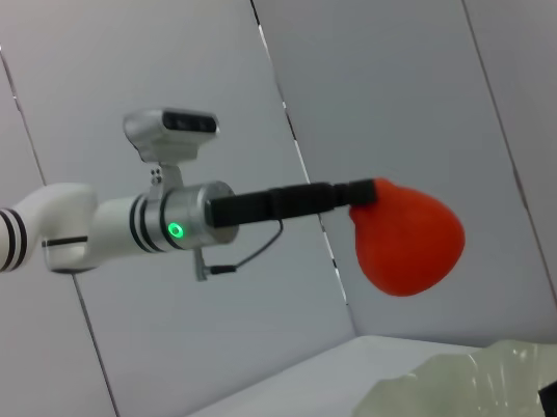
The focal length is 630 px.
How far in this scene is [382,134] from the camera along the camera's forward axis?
2.885 ft

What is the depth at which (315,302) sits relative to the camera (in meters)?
1.047

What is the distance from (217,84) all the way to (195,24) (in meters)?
0.100

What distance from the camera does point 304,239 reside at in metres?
1.050

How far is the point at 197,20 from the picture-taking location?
3.287 ft

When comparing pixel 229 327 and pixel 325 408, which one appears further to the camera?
pixel 229 327

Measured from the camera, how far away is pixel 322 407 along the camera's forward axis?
78.3cm

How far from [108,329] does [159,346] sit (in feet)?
0.259

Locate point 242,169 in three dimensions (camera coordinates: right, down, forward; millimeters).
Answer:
(-58, -63, 1014)

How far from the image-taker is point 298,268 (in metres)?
1.041

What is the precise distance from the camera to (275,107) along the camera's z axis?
1049 mm

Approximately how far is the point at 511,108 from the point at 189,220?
394 millimetres

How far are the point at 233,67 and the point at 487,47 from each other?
1.465ft

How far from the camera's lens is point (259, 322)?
100.3cm

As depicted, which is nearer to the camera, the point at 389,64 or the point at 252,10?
the point at 389,64

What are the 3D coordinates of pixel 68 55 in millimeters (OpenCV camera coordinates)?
(-300, -219, 909)

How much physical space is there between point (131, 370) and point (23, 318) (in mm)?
165

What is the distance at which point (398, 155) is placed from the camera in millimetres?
864

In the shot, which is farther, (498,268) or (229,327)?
(229,327)

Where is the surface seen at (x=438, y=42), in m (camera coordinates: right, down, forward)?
(0.192, -0.201, 0.758)

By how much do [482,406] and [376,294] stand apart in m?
0.387
